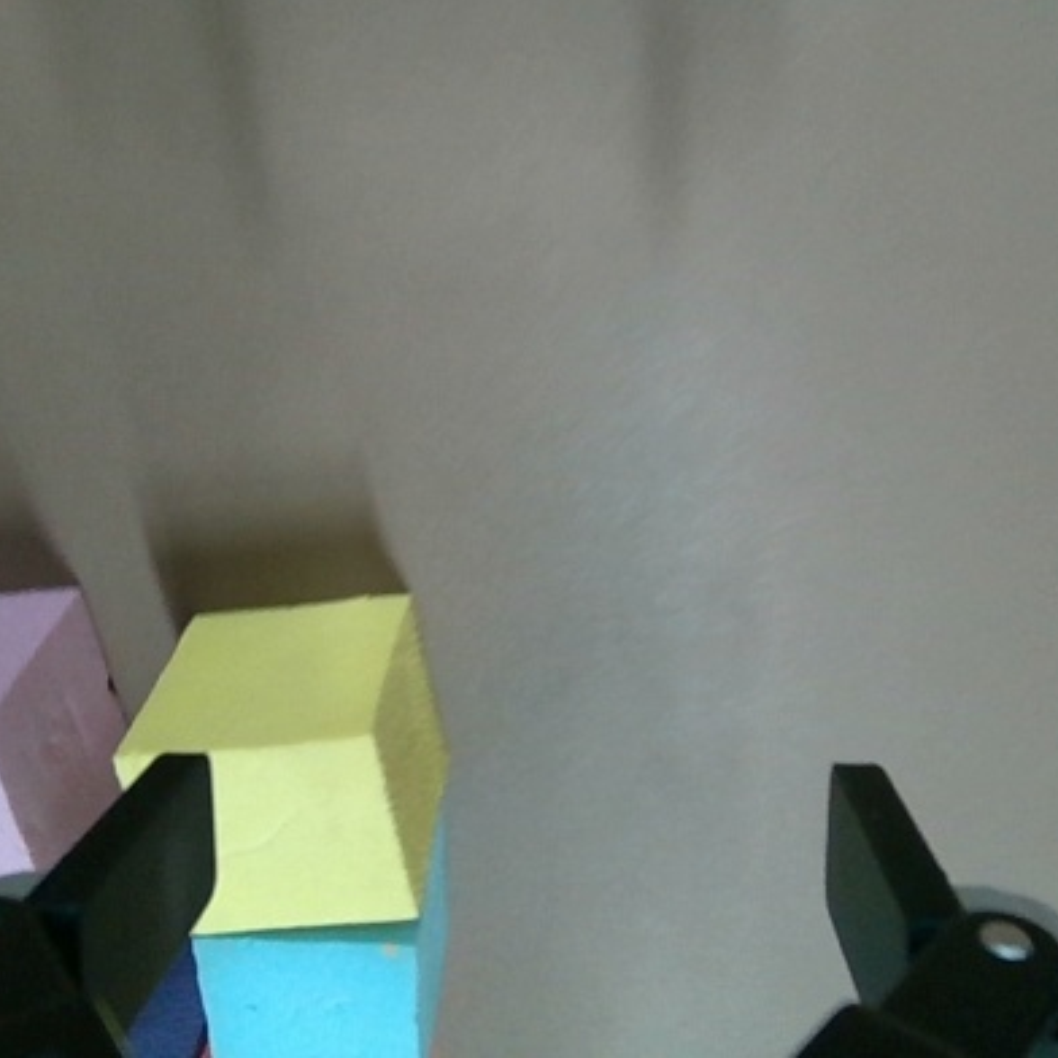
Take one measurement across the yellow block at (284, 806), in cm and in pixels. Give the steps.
Actual span ≈ 8.1 cm
Opposite edges: (265, 611), (297, 928)
Span in pixels = √((297 - 265)² + (928 - 611)²) = 319 px
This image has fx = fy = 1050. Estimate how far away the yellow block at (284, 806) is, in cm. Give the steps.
Distance = focal length · actual span / span in pixels = 1050 · 8.1 / 319 = 26.7 cm
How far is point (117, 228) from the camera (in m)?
0.250
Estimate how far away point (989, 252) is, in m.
0.256
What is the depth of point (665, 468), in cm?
27.8
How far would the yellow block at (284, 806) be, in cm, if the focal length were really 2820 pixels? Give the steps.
Distance = focal length · actual span / span in pixels = 2820 · 8.1 / 319 = 71.6 cm
